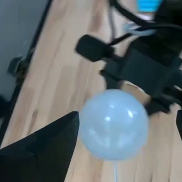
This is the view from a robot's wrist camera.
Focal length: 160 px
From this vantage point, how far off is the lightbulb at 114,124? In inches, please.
4.8
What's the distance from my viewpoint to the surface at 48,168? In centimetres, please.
7.1
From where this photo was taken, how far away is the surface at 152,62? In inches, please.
5.5
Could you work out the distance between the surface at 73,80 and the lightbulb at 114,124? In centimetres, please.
43.0
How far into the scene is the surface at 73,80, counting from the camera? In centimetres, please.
54.2
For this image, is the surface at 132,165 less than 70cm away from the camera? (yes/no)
Yes.
